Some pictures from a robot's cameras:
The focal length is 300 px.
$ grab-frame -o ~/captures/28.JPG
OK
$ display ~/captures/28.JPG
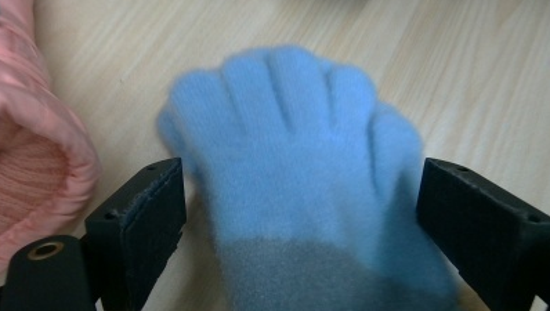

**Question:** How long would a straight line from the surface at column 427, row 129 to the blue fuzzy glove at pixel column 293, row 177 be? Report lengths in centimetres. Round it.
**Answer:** About 7 cm

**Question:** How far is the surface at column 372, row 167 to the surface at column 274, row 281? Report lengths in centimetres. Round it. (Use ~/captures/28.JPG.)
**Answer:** About 5 cm

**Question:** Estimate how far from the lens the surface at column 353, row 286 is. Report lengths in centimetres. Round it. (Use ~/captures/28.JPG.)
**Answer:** About 8 cm

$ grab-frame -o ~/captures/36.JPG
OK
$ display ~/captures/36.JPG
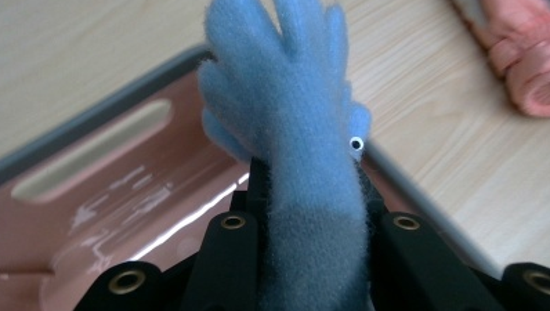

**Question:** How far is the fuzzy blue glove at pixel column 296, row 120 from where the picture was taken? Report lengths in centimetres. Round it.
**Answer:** About 8 cm

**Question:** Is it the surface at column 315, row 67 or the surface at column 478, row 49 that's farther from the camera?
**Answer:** The surface at column 478, row 49

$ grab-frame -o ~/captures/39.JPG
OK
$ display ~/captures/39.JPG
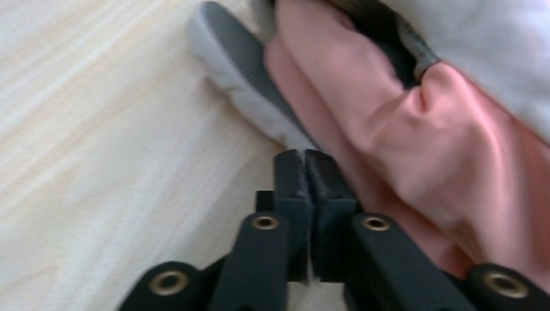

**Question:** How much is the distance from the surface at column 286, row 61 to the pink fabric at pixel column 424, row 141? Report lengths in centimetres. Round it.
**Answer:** About 5 cm

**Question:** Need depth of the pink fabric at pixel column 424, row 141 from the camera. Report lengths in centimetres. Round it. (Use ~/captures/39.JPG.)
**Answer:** About 8 cm

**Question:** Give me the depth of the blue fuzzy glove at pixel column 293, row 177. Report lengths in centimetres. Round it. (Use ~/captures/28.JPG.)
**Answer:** About 9 cm

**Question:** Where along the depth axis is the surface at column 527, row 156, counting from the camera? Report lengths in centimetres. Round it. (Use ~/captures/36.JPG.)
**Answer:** About 23 cm

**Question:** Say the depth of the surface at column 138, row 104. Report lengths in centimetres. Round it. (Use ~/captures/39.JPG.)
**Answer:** About 14 cm

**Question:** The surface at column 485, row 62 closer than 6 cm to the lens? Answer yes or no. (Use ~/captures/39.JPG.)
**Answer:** No

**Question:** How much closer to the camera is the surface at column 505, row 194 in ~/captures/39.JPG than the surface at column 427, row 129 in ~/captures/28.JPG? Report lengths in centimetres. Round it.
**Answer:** 5 cm

